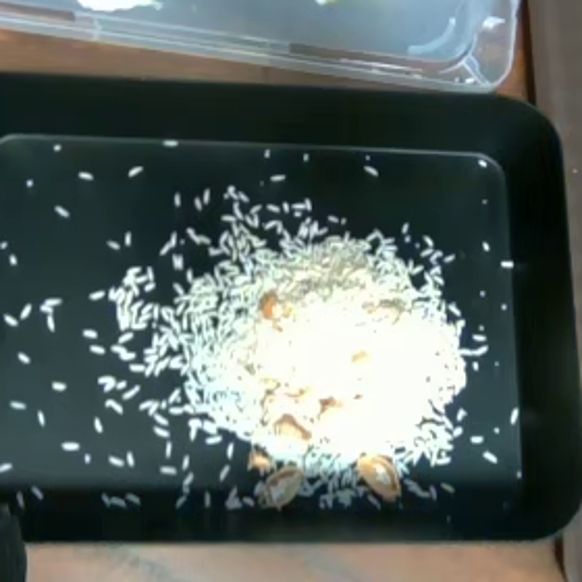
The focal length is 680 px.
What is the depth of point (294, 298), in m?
0.30
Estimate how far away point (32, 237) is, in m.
0.30
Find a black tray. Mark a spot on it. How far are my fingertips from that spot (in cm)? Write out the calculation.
Where the fingertips would meet: at (303, 530), depth: about 9.5 cm
Black tray: at (17, 131), depth: about 31.0 cm
Ahead = object depth - fingertip depth = 31.0 - 9.5 = 21.5 cm
Right of the fingertips: about -13.4 cm
Down from the fingertips: about -10.8 cm
Distance = sqrt(ahead^2 + right^2 + down^2) = sqrt(21.5^2 + (-13.4)^2 + (-10.8)^2) = 27.5 cm
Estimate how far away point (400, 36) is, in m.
0.32
